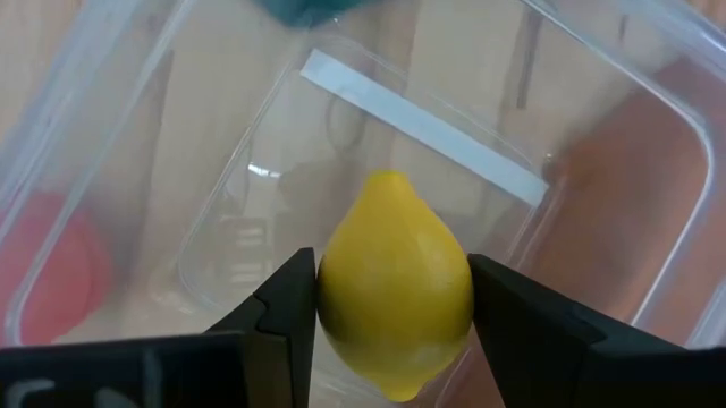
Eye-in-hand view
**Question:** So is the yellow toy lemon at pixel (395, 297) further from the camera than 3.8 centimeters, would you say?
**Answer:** yes

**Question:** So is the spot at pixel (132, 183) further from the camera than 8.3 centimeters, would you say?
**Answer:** yes

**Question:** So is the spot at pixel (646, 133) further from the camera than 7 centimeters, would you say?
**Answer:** yes

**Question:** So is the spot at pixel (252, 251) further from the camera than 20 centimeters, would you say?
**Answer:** no

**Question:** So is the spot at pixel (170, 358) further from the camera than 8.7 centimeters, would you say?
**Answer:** no

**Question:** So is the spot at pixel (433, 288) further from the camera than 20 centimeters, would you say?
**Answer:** no

